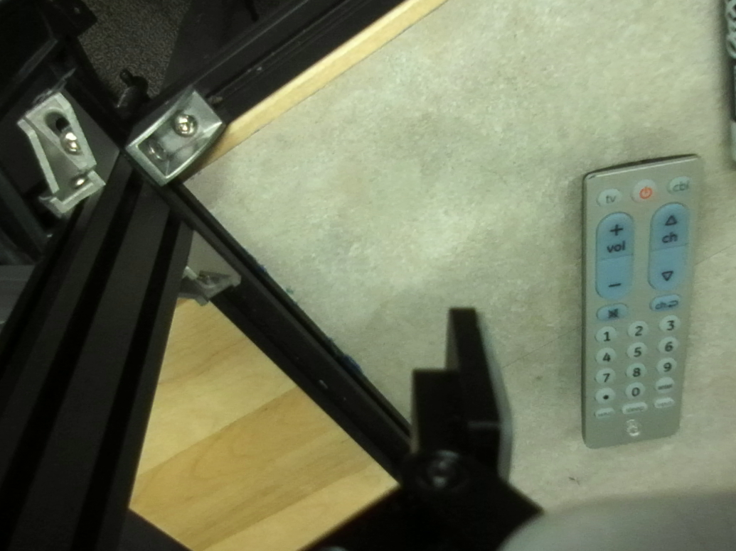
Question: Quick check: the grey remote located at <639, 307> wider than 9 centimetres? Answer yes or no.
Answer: no

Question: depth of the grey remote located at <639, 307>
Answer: 33.7 centimetres

